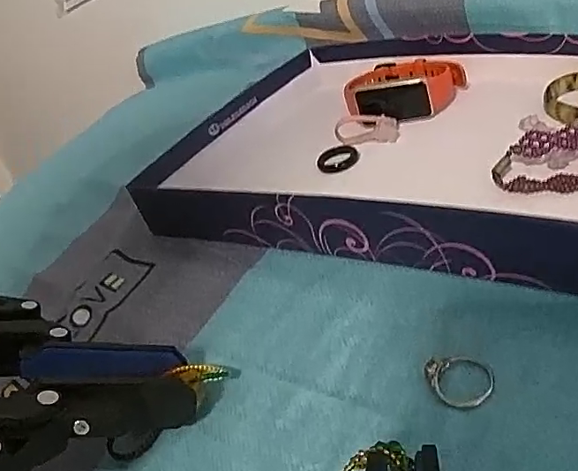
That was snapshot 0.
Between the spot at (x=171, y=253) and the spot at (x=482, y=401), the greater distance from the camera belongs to the spot at (x=171, y=253).
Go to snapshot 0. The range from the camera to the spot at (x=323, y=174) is 28cm.
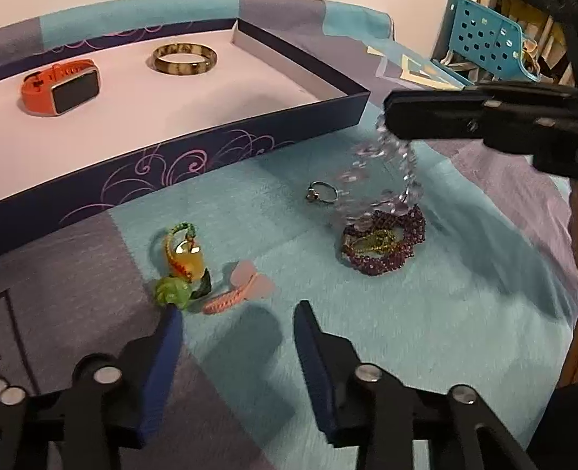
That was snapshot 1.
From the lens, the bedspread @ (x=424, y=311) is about 16cm away.
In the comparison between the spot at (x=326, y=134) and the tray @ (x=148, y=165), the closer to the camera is the tray @ (x=148, y=165).
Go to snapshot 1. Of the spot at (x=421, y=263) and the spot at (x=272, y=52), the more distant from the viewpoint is the spot at (x=272, y=52).
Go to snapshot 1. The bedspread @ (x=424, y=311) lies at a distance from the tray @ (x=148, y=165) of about 16cm.
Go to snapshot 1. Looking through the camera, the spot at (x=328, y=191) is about 20cm away.
